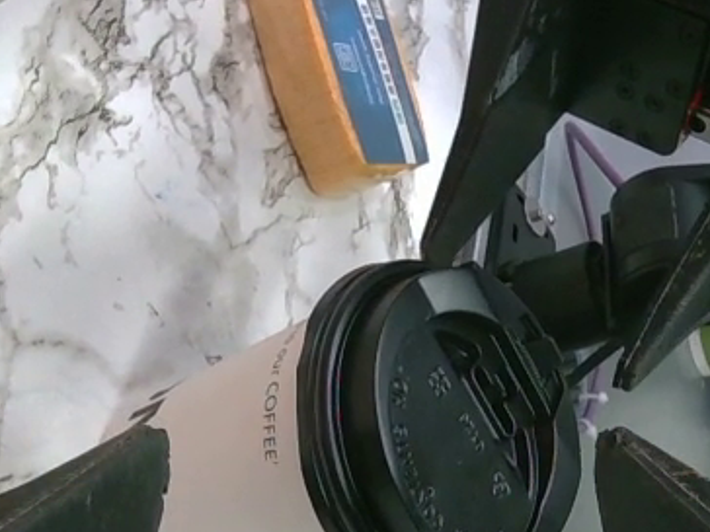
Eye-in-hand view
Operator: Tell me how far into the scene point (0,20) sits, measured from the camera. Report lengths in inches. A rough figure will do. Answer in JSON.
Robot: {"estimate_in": 10}
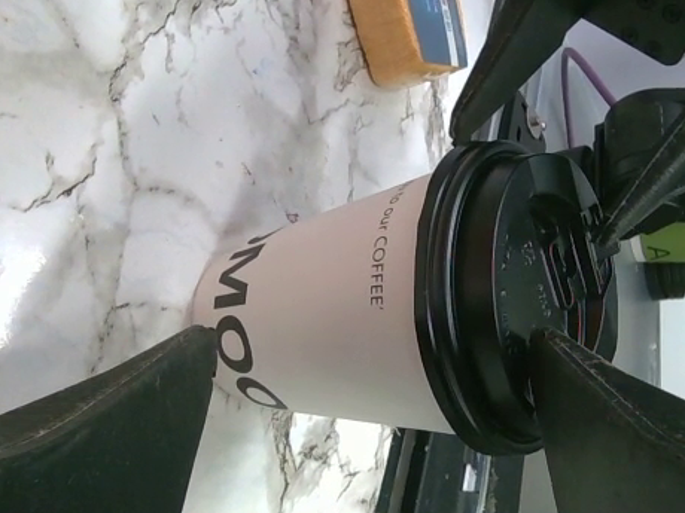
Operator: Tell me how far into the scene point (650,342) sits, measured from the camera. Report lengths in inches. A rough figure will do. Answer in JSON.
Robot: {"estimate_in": 31}
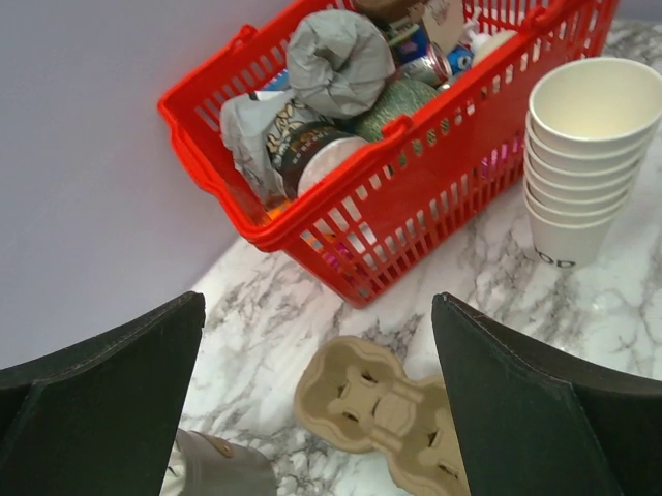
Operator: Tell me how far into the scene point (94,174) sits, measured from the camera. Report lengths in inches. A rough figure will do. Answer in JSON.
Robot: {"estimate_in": 19}
